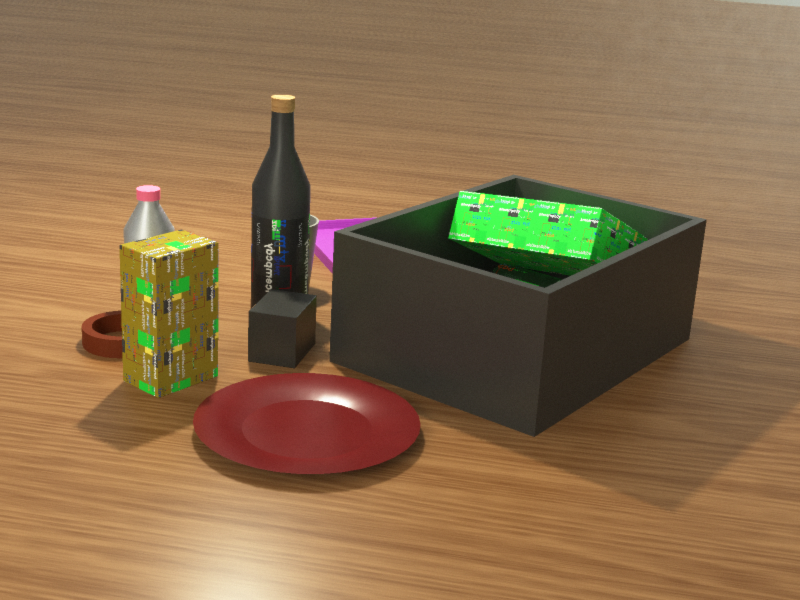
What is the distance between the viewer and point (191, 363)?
1.431 m

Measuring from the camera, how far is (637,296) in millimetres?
1491

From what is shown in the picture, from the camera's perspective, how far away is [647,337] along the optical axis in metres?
1.548

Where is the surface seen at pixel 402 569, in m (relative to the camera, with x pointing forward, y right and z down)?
(1.102, 0.002, 0.242)

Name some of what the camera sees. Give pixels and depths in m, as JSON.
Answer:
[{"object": "plate", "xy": [306, 423], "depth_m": 1.356}, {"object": "box", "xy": [282, 328], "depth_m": 1.489}]

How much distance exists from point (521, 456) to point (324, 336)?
0.387 metres

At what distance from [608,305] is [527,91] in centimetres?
195.8

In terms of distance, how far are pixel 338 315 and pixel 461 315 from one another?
0.186m

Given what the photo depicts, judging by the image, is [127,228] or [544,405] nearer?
[544,405]

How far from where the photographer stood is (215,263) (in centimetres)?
141.7

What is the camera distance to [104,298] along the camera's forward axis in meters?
1.693

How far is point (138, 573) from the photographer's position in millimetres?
1074

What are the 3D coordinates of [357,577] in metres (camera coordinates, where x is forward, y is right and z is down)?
(1.086, -0.038, 0.246)

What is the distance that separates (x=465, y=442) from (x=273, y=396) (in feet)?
0.760

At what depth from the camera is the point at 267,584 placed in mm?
1069

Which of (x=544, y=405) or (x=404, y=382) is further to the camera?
(x=404, y=382)

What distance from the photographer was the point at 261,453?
1277 mm
